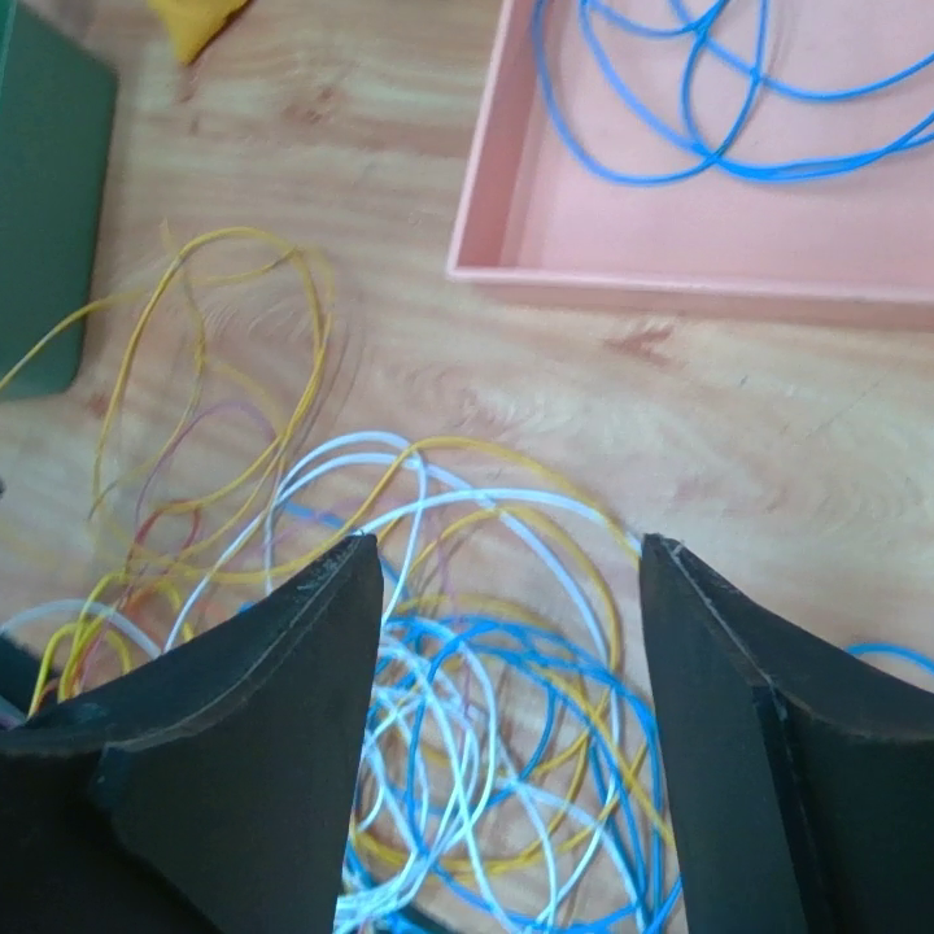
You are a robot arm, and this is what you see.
The distance separating the pink tray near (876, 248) from the fingertips is 17.3 cm.
